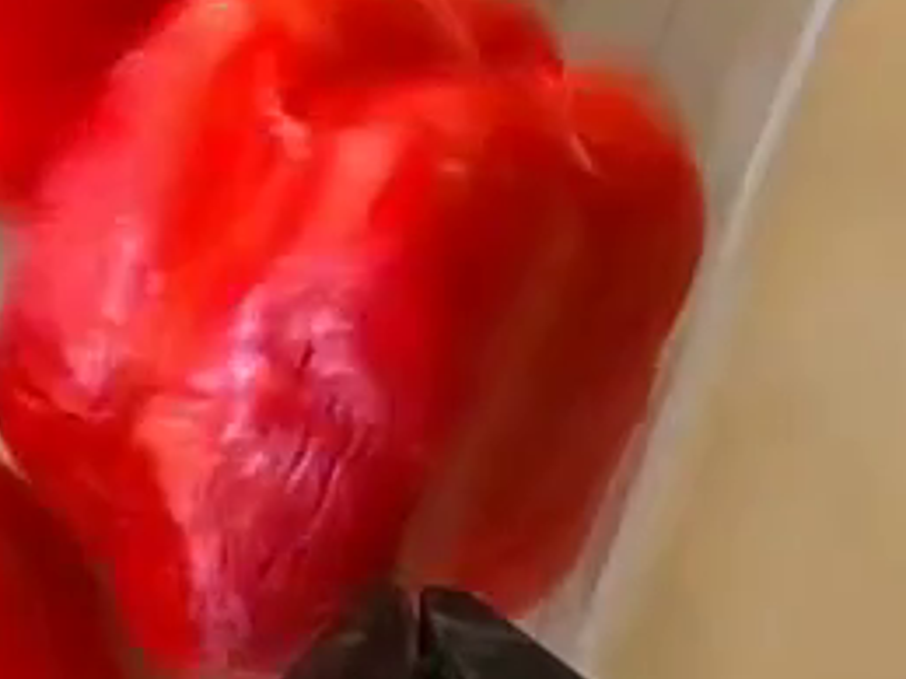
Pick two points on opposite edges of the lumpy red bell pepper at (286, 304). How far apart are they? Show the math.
Real size ≈ 6.7 cm
Edges: (44, 195), (621, 456)
Size in pixels = sqrt((621 - 44)^2 + (456 - 195)^2) = 633 px
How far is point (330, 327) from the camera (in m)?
0.101
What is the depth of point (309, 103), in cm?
10.8
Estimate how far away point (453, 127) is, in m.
0.103
